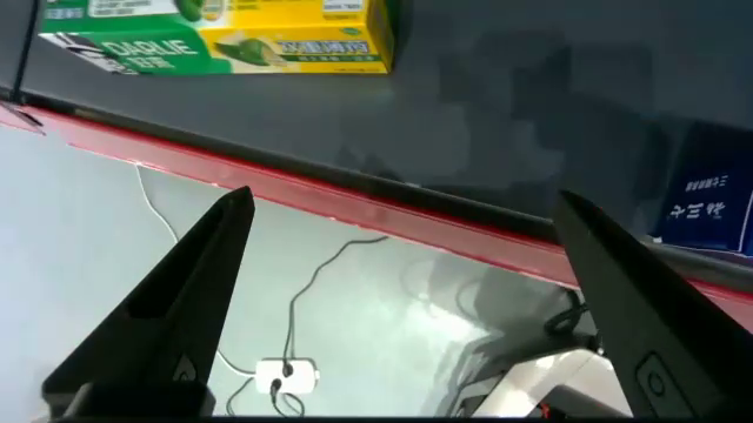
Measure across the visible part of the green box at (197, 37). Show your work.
Real span: about 18.7 cm
Edges: (44, 37), (393, 37)
Span in pixels = 393 - 44 = 349 px
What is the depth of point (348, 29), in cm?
16.6
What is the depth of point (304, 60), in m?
0.200
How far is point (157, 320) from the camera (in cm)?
8.2
